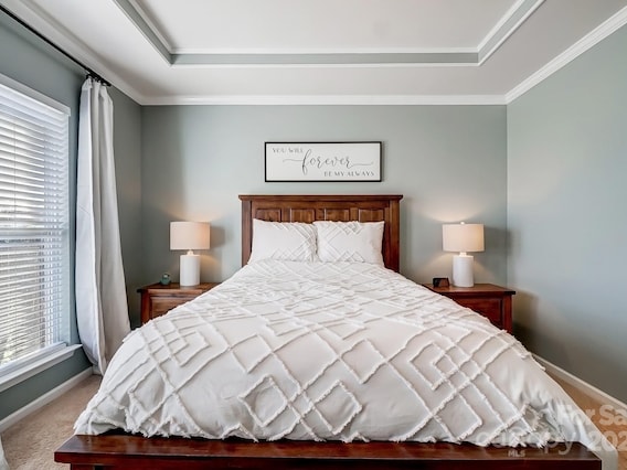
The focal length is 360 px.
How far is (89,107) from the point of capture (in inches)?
106

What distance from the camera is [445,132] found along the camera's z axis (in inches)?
142

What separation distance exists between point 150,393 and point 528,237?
11.0ft

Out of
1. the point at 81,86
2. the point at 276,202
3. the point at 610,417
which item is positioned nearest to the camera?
the point at 610,417

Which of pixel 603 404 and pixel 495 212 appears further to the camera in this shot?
pixel 495 212

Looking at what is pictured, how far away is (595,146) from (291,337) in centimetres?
257

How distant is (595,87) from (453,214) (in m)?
1.51

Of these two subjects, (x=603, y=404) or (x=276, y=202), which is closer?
(x=603, y=404)

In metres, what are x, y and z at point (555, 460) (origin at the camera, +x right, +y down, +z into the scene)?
(0.72, 0.67, 1.05)

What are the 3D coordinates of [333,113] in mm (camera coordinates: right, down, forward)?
(208, -1239, 3605)

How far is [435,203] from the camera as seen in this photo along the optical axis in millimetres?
3608

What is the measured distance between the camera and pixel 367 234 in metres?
3.18

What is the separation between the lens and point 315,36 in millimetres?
2783

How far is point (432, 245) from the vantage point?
3.61m

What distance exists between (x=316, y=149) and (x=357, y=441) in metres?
2.89

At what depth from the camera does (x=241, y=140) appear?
11.9 ft

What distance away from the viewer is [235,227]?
363 centimetres

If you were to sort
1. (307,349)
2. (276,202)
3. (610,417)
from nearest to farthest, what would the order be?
(307,349)
(610,417)
(276,202)

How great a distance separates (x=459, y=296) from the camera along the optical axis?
3.11m

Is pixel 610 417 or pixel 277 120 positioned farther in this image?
pixel 277 120

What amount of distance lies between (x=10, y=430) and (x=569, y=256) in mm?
3893

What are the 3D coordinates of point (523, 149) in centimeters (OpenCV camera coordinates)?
(198, -81, 332)

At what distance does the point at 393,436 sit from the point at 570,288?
237cm
